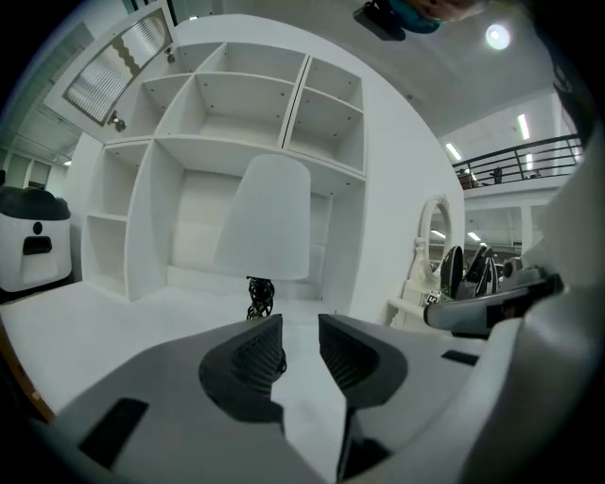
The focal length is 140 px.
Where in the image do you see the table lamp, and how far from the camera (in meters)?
(262, 218), 0.175 meters

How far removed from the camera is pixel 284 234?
0.599 feet

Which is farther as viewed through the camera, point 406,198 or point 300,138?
point 406,198

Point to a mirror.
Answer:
(434, 236)

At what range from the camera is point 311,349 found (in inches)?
12.82

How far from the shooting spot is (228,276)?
567mm

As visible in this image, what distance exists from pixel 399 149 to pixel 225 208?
1169 mm

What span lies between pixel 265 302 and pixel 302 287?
1.408ft

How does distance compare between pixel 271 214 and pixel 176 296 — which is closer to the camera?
pixel 271 214

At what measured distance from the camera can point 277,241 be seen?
178 millimetres

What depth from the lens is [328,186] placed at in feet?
1.781

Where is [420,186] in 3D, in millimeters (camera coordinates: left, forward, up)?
(-904, 865, 431)

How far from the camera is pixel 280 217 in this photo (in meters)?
0.181

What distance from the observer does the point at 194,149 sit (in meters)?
0.344

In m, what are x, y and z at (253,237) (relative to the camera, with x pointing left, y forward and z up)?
(0.060, 0.173, 0.007)

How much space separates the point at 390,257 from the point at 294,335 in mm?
731

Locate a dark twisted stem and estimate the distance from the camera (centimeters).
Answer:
[260, 297], 23.4 centimeters

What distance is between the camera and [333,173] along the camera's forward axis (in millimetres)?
432

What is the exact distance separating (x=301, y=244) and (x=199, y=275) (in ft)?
1.868

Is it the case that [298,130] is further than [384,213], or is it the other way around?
[384,213]
